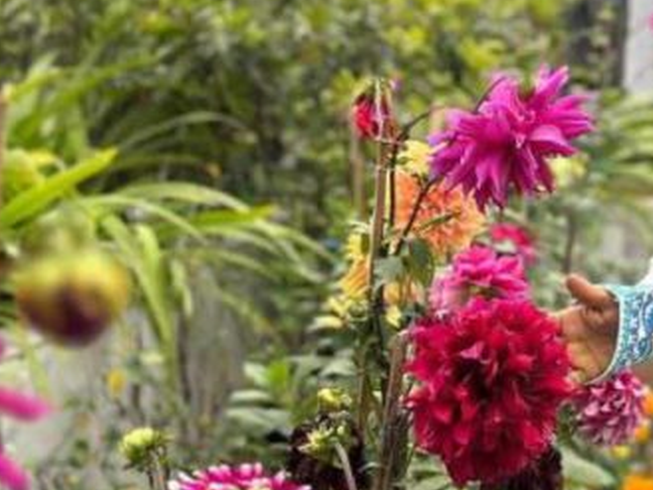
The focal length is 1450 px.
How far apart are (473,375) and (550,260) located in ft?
7.18

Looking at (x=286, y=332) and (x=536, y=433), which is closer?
(x=536, y=433)

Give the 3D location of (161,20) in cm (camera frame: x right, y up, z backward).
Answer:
(-45, 61, -398)

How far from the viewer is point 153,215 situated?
368 centimetres

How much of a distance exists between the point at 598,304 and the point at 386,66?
8.17 ft

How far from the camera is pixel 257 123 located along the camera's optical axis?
4.08 meters

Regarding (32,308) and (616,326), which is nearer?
(32,308)

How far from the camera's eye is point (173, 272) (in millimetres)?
3263

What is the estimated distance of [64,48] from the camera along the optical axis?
4.25 meters

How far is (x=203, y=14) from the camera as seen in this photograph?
12.9 ft

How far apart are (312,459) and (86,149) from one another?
257 centimetres

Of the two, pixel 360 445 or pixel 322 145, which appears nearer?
pixel 360 445

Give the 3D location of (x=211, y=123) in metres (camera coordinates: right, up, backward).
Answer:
(-0.32, 0.34, -4.14)

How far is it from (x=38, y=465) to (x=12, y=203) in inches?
21.0

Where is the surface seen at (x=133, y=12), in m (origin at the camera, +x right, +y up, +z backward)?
(-0.53, 0.65, -4.09)

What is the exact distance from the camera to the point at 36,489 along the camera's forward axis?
290 cm

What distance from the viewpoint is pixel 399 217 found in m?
1.64

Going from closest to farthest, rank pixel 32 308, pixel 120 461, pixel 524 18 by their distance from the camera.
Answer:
pixel 32 308, pixel 120 461, pixel 524 18

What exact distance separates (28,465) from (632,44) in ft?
21.1

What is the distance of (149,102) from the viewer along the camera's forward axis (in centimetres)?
414

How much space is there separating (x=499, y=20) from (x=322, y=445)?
12.2 ft

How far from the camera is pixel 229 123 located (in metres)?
4.09

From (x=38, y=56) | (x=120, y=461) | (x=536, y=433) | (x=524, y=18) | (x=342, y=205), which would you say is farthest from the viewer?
(x=524, y=18)
